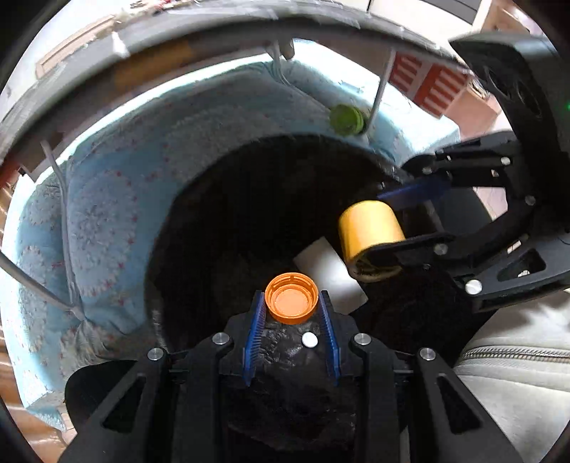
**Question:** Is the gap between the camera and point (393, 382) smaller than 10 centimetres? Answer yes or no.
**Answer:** Yes.

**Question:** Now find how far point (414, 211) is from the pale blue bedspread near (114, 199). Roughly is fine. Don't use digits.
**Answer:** Forty-three centimetres.

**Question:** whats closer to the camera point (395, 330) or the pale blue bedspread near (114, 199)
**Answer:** Point (395, 330).

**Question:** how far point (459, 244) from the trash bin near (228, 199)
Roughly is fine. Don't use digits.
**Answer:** Sixteen centimetres.

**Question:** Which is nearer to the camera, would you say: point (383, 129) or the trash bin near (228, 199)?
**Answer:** The trash bin near (228, 199).

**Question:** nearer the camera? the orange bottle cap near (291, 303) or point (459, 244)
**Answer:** Point (459, 244).

